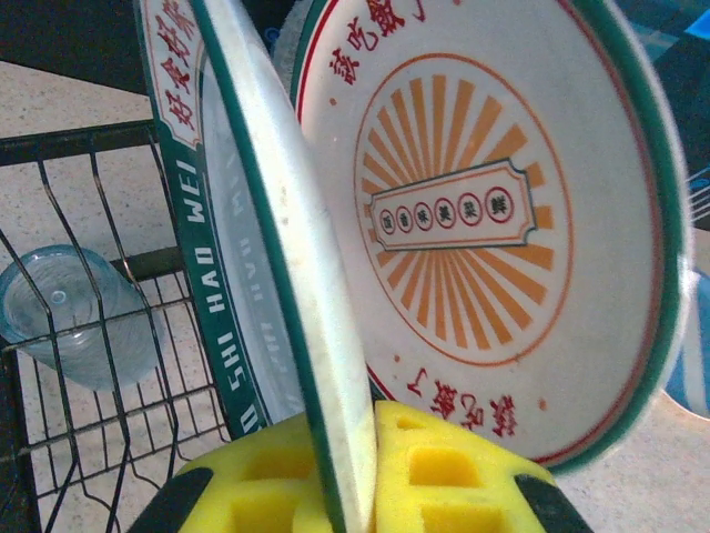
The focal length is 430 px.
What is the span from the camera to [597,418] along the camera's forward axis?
0.122 m

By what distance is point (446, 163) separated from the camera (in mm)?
166

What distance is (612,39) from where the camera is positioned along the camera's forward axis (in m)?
0.091

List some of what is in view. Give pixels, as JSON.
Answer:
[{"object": "clear tumbler", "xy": [78, 322]}]

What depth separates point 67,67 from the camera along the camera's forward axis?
46.4 centimetres

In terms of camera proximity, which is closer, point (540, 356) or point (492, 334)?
point (540, 356)

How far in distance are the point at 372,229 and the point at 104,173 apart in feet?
1.182

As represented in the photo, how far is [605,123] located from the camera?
0.102m

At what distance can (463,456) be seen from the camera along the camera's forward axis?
0.068m

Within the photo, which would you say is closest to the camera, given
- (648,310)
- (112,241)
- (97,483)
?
(648,310)

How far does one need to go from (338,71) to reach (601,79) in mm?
123

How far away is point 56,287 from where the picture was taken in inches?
9.94

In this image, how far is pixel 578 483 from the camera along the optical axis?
1.509 ft

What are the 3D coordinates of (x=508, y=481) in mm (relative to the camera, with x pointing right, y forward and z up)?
(22, 61, -30)

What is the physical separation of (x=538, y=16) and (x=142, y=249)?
417 mm

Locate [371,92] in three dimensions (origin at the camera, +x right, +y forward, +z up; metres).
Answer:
(0.007, 0.187, 0.075)

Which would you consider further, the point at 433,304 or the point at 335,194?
the point at 335,194

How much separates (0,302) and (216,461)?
0.251m
